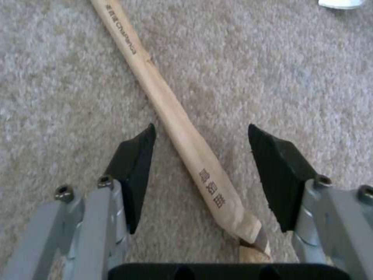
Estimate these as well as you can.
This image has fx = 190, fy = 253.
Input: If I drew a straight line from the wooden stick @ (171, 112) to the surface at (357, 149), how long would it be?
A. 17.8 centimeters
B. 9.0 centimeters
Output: A
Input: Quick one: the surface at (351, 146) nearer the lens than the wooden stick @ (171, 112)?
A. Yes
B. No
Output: B
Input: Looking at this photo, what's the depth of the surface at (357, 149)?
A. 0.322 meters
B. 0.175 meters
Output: B
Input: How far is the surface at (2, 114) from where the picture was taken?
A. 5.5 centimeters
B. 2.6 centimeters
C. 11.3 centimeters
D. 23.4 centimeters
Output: C
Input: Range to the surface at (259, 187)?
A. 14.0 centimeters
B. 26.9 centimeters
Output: A
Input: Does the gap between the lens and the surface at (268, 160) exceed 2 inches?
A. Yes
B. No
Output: A
